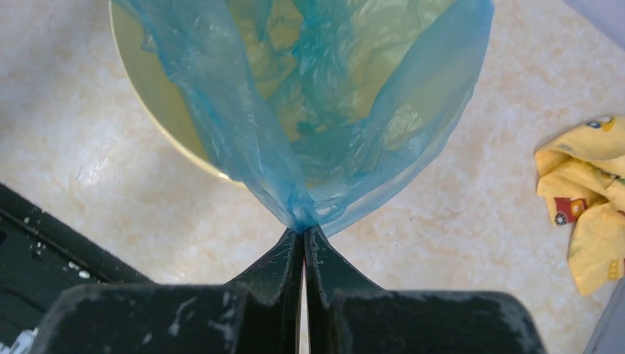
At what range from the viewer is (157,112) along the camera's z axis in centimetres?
18.7

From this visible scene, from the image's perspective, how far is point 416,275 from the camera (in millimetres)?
450

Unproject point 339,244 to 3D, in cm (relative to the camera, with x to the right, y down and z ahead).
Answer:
(3.6, 8.9, 43.7)

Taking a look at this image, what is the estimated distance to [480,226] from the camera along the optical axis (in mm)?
469

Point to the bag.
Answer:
(298, 214)

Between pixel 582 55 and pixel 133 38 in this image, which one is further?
pixel 582 55

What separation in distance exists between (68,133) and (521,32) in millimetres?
672

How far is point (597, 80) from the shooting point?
0.52 metres

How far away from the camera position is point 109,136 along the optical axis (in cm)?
40.5

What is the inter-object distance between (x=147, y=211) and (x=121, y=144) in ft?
0.30

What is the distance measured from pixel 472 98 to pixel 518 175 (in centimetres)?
13.7

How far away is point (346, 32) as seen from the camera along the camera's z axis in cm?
27.1

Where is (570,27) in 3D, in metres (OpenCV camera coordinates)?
(0.421, -0.247, 0.513)

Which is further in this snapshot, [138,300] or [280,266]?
[280,266]

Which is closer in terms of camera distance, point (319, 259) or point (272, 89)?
point (319, 259)

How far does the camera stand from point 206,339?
3.0 cm

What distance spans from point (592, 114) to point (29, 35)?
0.82m

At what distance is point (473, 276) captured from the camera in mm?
462
